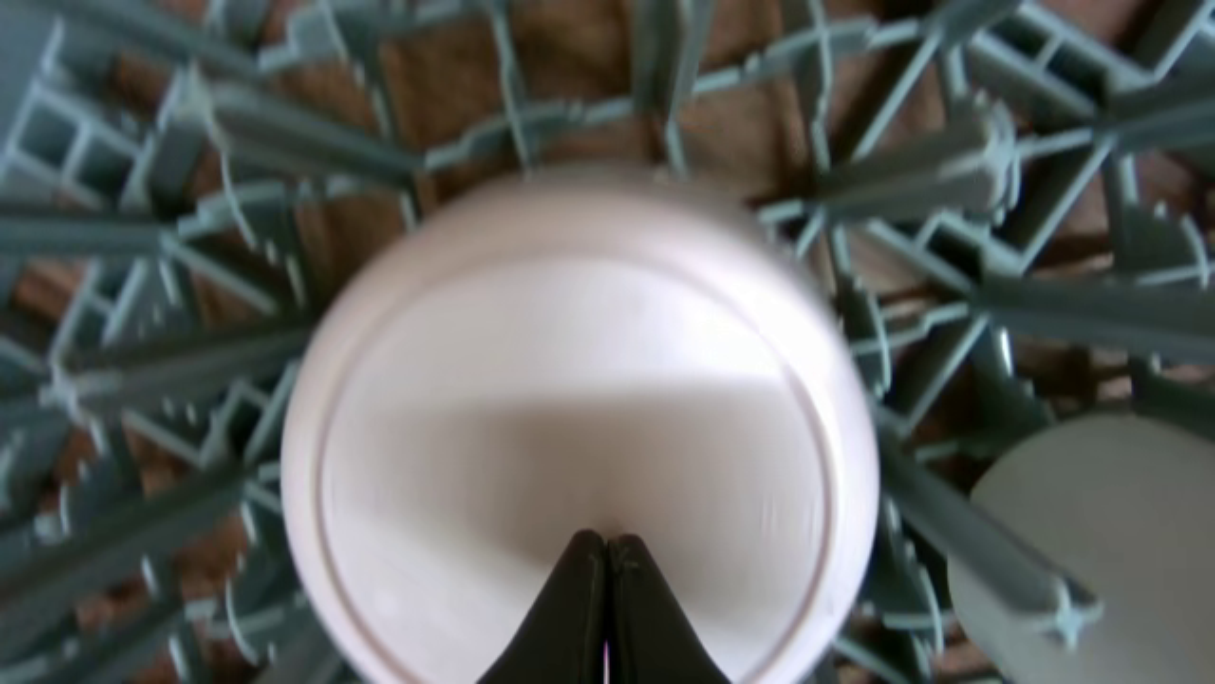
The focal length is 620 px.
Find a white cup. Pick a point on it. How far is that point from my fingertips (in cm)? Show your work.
Where the fingertips would meet: at (602, 561), depth ~ 9.5 cm
White cup: at (576, 373), depth ~ 10.0 cm
Ahead = object depth - fingertip depth = 10.0 - 9.5 = 0.5 cm
Right of the fingertips ~ -0.4 cm
Down from the fingertips ~ -2.9 cm
Straight-line distance = sqrt(ahead**2 + right**2 + down**2) = sqrt(0.5**2 + (-0.4)**2 + (-2.9)**2) = 3.0 cm
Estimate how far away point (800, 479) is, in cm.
9.9
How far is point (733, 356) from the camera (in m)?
0.097
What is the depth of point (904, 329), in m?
0.165
